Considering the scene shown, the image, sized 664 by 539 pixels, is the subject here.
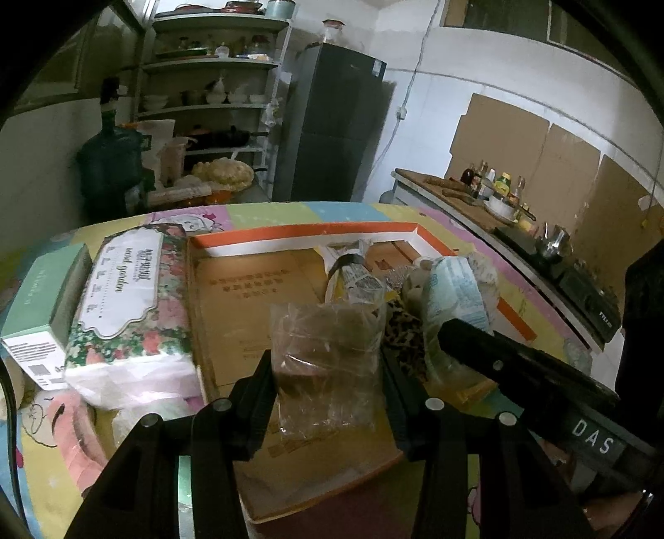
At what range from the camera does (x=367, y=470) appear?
0.401 ft

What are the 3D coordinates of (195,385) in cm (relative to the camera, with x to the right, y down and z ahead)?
(-7.7, 5.6, 12.4)

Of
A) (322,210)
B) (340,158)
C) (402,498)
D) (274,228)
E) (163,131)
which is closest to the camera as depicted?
(402,498)

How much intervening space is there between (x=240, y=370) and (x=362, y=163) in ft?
7.302

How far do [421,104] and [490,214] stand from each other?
112.9 centimetres

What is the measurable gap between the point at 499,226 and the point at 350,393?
107.2 centimetres

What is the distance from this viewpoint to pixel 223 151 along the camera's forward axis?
1529 millimetres

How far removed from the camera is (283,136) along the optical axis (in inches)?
70.86

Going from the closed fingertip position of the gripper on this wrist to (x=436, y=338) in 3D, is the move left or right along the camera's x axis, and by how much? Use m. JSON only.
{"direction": "right", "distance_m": 0.060}

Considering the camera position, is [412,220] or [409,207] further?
[409,207]

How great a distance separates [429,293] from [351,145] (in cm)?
204.9

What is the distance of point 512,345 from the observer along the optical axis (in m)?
0.096

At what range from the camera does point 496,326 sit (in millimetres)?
246

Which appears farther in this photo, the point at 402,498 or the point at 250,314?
the point at 250,314

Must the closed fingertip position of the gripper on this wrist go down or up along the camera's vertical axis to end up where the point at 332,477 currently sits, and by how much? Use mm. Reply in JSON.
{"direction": "down", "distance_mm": 73}

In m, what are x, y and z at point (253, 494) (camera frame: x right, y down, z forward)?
(-0.041, 0.110, 0.098)

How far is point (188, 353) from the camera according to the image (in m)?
0.110

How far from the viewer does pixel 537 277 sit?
633 mm

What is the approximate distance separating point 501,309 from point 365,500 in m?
0.246

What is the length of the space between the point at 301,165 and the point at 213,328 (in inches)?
71.87

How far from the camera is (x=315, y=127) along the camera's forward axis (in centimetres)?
155.2

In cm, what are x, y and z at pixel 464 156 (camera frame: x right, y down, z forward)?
(84.3, -83.2, 126.6)

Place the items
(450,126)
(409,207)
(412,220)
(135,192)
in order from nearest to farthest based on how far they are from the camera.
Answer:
(412,220) < (409,207) < (135,192) < (450,126)

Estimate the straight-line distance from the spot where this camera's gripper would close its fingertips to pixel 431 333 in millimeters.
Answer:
59

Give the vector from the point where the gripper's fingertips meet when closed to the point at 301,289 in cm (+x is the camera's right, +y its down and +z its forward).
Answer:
(-2.5, -3.4, 10.2)

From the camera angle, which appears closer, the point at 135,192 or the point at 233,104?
the point at 135,192

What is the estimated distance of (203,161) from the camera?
1520mm
